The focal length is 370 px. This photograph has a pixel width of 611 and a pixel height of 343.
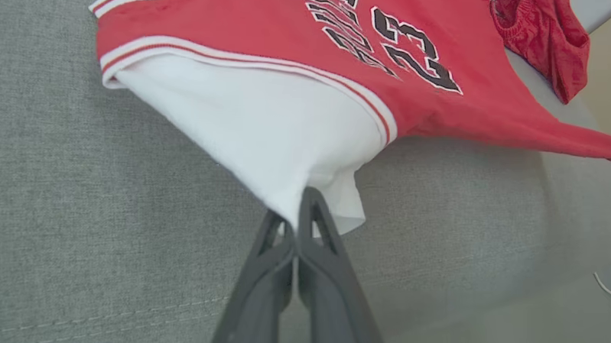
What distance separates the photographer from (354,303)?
0.067 m

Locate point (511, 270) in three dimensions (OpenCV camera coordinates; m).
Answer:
(0.174, 0.084, 0.309)

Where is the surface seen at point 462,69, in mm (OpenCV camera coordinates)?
(151, -99, 361)

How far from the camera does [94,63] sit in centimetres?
18.6

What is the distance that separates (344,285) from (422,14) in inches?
14.50

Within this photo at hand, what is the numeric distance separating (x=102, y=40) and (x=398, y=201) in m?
0.201

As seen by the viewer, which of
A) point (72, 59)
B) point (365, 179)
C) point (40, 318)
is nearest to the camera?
point (40, 318)

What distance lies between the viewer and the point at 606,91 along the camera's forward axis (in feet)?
3.564

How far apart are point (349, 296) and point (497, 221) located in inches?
11.46

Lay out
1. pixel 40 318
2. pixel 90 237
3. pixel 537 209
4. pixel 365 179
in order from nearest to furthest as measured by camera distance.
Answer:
pixel 40 318 < pixel 90 237 < pixel 365 179 < pixel 537 209

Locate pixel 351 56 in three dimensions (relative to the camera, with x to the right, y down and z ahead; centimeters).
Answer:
(3.1, -7.7, 25.2)

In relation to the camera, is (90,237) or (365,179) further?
(365,179)

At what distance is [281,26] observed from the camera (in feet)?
0.743

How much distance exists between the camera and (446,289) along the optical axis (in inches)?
10.38

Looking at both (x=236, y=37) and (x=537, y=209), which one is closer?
(x=236, y=37)

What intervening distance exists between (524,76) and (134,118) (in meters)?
0.458

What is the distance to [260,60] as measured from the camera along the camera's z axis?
0.168m

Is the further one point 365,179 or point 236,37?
point 365,179

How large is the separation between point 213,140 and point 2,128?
10.4 cm

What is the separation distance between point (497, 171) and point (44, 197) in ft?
1.116

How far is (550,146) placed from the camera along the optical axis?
290mm

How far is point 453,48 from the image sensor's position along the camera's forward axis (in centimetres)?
37.7

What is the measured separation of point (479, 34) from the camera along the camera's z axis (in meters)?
0.425
